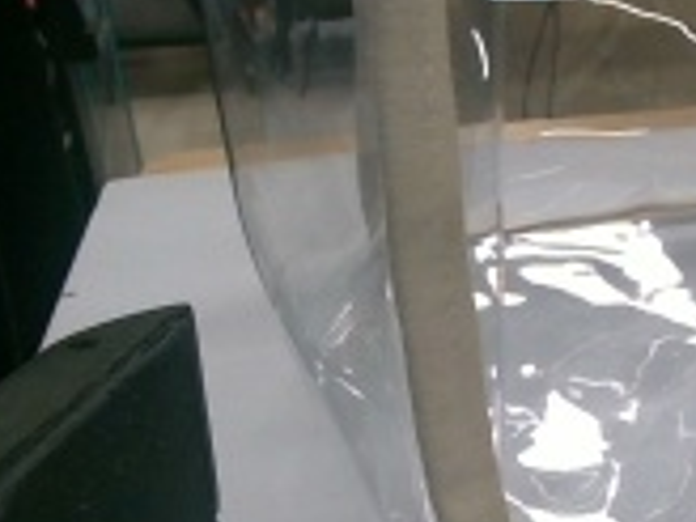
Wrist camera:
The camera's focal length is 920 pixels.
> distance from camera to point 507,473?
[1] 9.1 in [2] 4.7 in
[1]
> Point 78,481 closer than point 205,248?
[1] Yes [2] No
[1]
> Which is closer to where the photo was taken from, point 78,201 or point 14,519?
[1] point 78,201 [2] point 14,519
[2]
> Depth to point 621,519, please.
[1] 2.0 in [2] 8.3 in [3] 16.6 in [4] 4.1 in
[2]
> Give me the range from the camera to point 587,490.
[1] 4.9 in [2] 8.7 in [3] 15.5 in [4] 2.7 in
[2]
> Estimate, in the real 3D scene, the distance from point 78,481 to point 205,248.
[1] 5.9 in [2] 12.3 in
[2]
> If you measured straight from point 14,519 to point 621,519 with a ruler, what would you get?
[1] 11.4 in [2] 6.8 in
[2]
